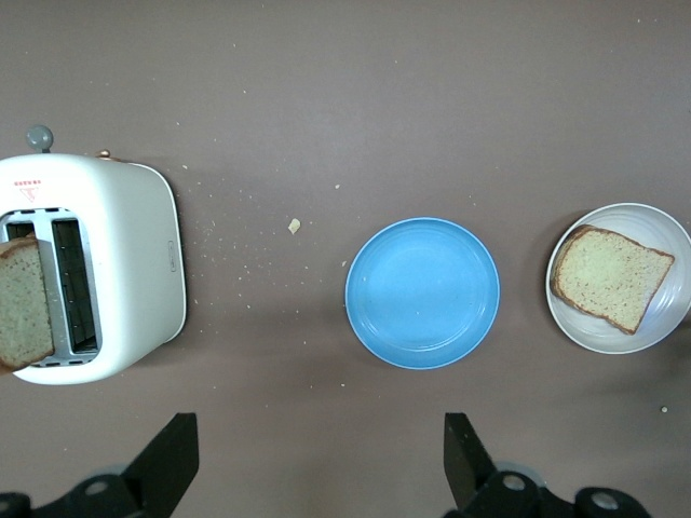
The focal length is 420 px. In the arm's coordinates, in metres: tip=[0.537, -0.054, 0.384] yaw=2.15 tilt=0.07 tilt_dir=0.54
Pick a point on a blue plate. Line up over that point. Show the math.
Blue plate: at (423, 280)
Spot straight below the gripper: (342, 265)
Error right in the picture ≈ 0.107 m
Error up in the picture ≈ -0.021 m
Picture right, in the arm's axes = (cos(yaw), sin(yaw)) = (cos(2.15), sin(2.15)) = (-0.547, 0.837)
Picture up, in the arm's axes = (-sin(yaw), cos(yaw)) = (-0.837, -0.547)
Move = error right · picture right + error up · picture up = 0.107 · (-0.547, 0.837) + (-0.021) · (-0.837, -0.547) = (-0.041, 0.101) m
Goal = tip + move = (0.537, -0.054) + (-0.041, 0.101) = (0.496, 0.047) m
Distance to move = √((-0.041)² + 0.101²) = 0.109 m
Lined up already (within 0.02 m)? 0.109 ≥ 0.02, so no
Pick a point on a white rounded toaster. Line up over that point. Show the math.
White rounded toaster: at (102, 216)
Spot straight below the gripper: (342, 265)
Error right in the picture ≈ -0.217 m
Error up in the picture ≈ 0.075 m
Picture right, in the arm's axes = (cos(yaw), sin(yaw)) = (cos(2.15), sin(2.15)) = (-0.547, 0.837)
Picture up, in the arm's axes = (-sin(yaw), cos(yaw)) = (-0.837, -0.547)
Move = error right · picture right + error up · picture up = -0.217 · (-0.547, 0.837) + 0.075 · (-0.837, -0.547) = (0.056, -0.223) m
Goal = tip + move = (0.537, -0.054) + (0.056, -0.223) = (0.593, -0.277) m
Distance to move = √(0.056² + (-0.223)²) = 0.230 m
Lined up already (within 0.02 m)? 0.230 ≥ 0.02, so no
